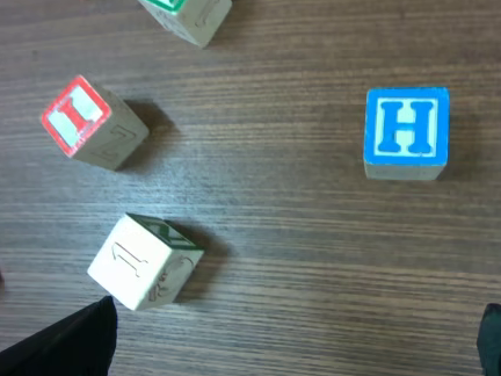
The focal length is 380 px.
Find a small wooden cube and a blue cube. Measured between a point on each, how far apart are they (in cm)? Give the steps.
Small wooden cube: at (96, 130), depth ≈ 17.1 cm
Blue cube: at (406, 137), depth ≈ 14.0 cm
Gap in the image plane ≈ 13.3 cm
Depth gap = 17.1 - 14.0 = 3.1 cm
Total distance = sqrt(gap in the image plane^2 + depth gap^2) = sqrt(13.3^2 + 3.1^2) = 13.7 cm
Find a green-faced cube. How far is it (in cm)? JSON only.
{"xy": [187, 0], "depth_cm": 17.4}
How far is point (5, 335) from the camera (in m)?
0.195
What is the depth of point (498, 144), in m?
0.162
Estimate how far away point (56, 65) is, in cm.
22.1
